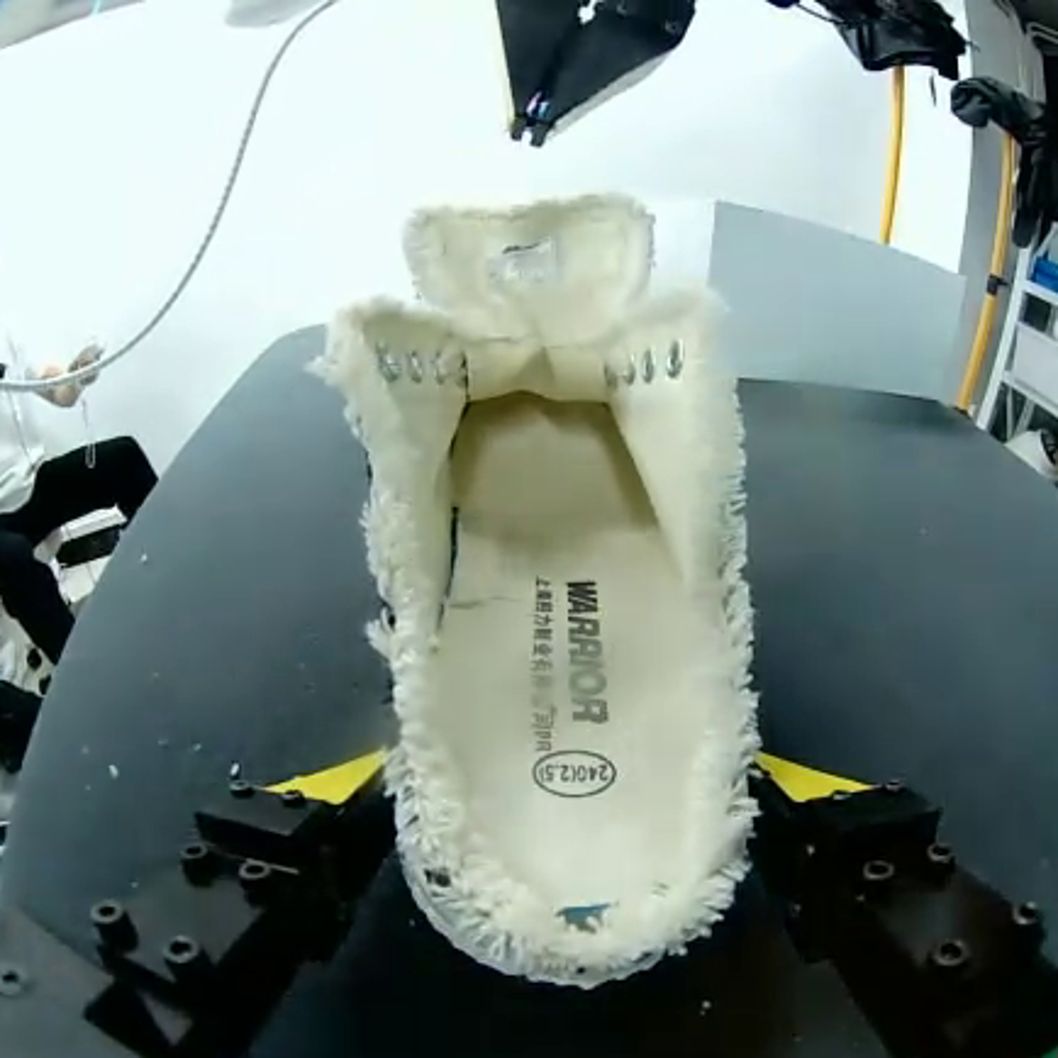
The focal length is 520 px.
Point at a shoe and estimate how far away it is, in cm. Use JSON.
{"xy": [544, 415], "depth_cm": 17.1}
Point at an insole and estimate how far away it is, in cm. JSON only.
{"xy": [571, 639], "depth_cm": 13.2}
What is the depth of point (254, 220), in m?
0.927
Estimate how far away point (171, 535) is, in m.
0.203
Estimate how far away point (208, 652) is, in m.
0.150
